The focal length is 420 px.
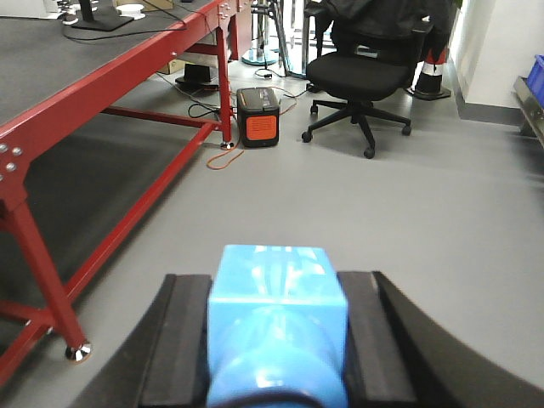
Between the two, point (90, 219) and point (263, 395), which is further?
point (90, 219)

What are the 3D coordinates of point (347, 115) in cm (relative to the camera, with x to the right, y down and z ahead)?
(44.0, -42.7, 240.0)

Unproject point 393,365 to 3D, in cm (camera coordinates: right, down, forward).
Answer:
(2.5, 3.5, 8.4)

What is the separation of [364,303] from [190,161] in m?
2.198

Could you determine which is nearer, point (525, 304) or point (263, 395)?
point (263, 395)

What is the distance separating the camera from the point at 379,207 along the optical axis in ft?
6.318

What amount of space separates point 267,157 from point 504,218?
1162mm

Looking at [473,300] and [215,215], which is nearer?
[473,300]

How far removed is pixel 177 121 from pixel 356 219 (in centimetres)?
114.4

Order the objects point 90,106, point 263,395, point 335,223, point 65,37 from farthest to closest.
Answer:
point 335,223
point 65,37
point 90,106
point 263,395

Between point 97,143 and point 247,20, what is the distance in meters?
1.081

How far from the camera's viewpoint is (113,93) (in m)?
1.267

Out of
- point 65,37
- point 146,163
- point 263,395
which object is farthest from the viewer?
point 146,163

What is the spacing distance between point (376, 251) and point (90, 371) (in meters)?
1.101

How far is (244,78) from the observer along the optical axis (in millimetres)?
3135

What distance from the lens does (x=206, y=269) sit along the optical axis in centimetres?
162.4

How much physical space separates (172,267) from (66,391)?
1.742 ft

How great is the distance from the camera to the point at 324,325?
9.1 centimetres

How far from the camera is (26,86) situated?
1118 millimetres

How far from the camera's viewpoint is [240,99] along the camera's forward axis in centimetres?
233.0

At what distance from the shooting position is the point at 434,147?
7.716ft

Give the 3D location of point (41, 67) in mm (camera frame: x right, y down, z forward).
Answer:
(-663, -355, 1231)

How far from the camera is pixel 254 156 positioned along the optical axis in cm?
227.5
